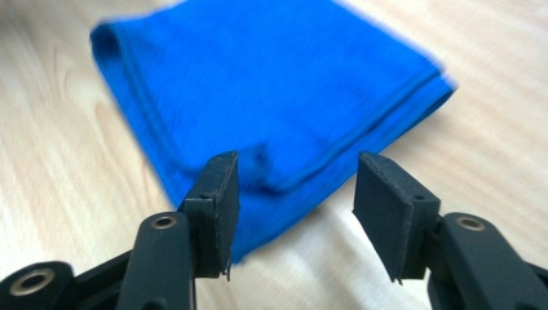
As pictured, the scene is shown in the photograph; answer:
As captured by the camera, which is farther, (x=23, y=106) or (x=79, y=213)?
(x=23, y=106)

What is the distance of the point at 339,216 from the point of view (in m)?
0.14

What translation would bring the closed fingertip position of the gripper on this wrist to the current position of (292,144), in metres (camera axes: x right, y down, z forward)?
(0.001, -0.012, 0.029)

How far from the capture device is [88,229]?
13.5cm

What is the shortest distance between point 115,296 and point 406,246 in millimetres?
68

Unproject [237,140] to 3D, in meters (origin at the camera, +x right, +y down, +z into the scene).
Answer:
(-0.018, -0.007, 0.137)

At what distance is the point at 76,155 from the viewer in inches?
6.15

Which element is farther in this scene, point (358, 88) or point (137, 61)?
point (137, 61)

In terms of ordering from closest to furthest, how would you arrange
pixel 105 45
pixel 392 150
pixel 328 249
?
pixel 328 249 < pixel 392 150 < pixel 105 45

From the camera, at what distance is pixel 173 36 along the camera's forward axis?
17.7 cm

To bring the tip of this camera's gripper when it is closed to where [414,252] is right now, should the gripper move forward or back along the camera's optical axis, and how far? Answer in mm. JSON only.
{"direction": "back", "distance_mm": 42}

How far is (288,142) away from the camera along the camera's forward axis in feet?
0.47

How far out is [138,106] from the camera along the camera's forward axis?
0.16 meters

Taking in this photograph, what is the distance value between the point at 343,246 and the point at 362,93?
0.08 metres

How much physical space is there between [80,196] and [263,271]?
101 mm

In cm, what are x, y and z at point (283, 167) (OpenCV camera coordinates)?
(0.5, 0.6, 13.5)

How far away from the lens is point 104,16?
22.0cm

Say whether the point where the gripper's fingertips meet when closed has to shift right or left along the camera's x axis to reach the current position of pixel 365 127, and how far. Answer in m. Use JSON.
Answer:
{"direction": "right", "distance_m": 0.035}

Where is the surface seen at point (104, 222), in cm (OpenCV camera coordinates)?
(-8.3, 3.3, 13.7)

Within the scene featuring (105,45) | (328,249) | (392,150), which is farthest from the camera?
(105,45)

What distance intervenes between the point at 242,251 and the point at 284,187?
34 mm

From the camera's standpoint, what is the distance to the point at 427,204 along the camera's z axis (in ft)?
0.22

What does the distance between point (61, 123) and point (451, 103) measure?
0.767 feet

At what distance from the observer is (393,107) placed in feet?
0.45

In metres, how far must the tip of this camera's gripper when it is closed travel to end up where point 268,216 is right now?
0.03

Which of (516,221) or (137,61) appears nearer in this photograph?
(516,221)

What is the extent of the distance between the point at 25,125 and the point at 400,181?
0.681 ft
